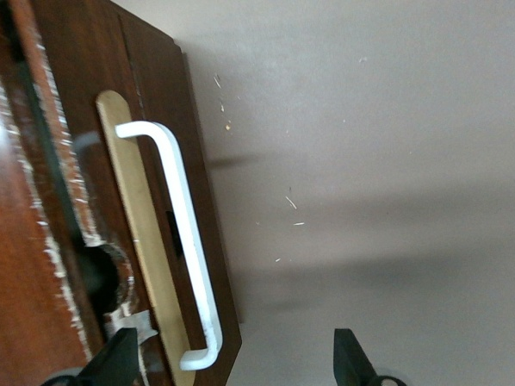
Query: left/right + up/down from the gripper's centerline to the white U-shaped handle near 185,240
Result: 0.035 meters to the left and 0.039 meters up
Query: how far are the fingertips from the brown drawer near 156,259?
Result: 0.074 meters
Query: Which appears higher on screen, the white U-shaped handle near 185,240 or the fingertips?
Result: the white U-shaped handle near 185,240
